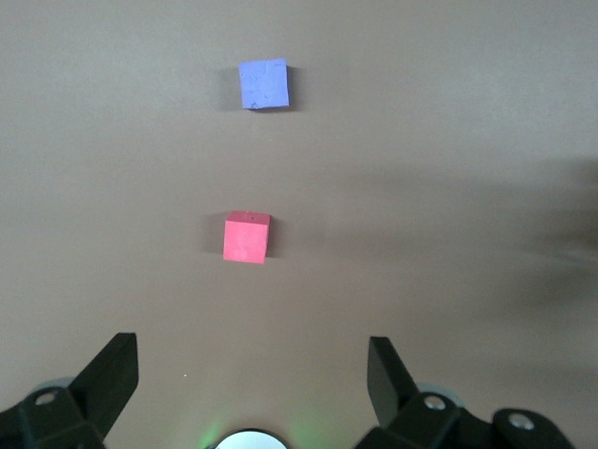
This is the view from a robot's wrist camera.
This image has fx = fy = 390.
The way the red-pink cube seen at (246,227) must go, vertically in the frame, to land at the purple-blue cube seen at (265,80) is up.
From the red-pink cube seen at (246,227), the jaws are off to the right as seen in the photo.
